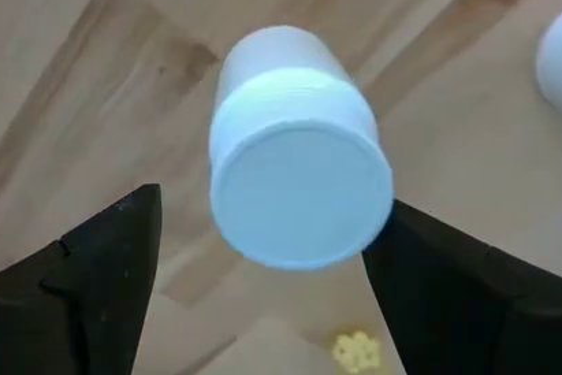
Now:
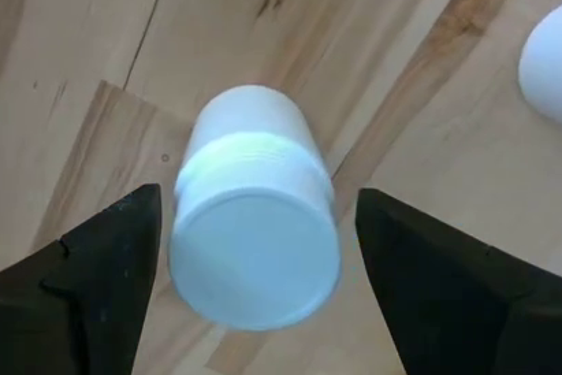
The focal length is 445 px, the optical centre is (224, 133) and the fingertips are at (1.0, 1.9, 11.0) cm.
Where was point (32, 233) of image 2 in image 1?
[4, 125]
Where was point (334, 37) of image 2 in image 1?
out of view
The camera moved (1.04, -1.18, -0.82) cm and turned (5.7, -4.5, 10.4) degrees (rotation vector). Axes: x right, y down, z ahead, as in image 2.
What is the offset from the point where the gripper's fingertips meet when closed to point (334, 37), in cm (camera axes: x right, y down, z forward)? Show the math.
Same point in image 1: out of view, so can't triangulate
Depth ≈ 14.6 cm
Right of the camera = (x − centre x) × depth / focal length = (334 − 224) × 14.6 / 445 = 3.6 cm
Down from the camera = (y − centre y) × depth / focal length = (37 − 133) × 14.6 / 445 = -3.1 cm
From the fingertips = (right, down, depth) − fingertips = (3.6, -3.1, 14.6) − (1.0, 1.9, 11.0) = (2.6, -5.0, 3.6) cm
Would the fingertips close on that exact spot? no
